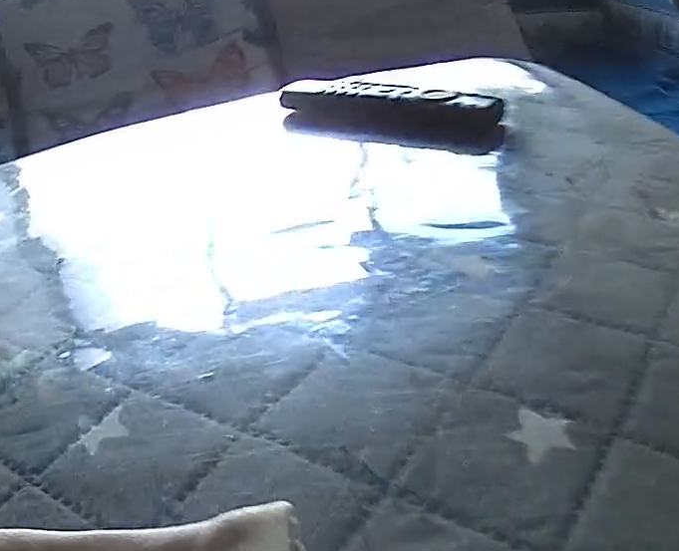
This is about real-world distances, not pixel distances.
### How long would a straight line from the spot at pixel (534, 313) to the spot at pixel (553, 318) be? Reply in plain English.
The distance is about 0.008 metres.

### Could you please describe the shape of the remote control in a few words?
Long, slim and roughly rectangular

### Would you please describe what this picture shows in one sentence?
A dark remote control lies near the far edge of a shiny grey surface with a quilted, star-dotted pattern and bright reflected light, with butterfly-patterned fabric behind it.

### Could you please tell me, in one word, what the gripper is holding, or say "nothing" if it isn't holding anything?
Nothing

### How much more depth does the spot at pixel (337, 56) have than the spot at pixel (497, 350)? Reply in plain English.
1.493 metres behind.

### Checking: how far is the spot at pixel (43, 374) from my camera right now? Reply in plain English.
I'd say 0.277 metres.

